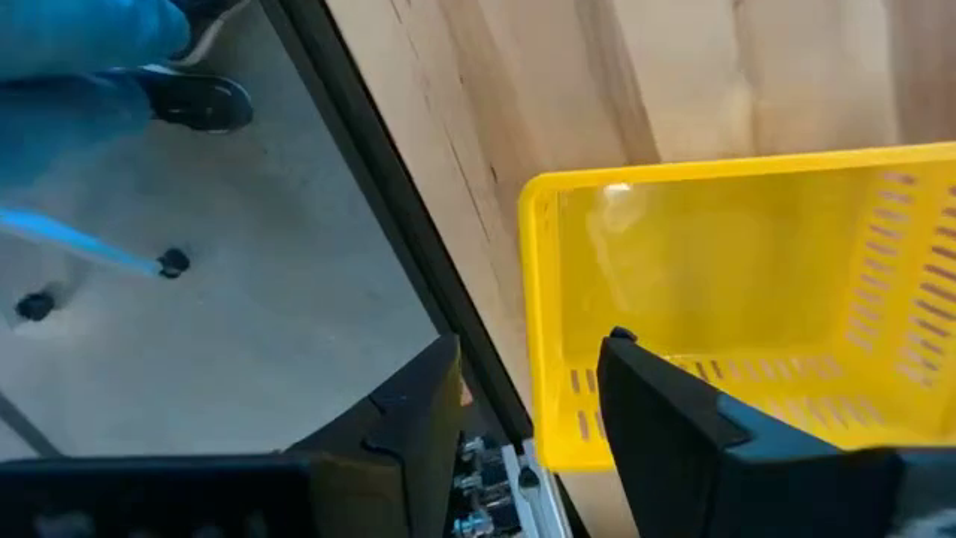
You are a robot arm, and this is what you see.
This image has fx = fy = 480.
Prompt: does the yellow basket near (x=768, y=262) fall within 8 centimetres of gripper tips
Response: Nope.

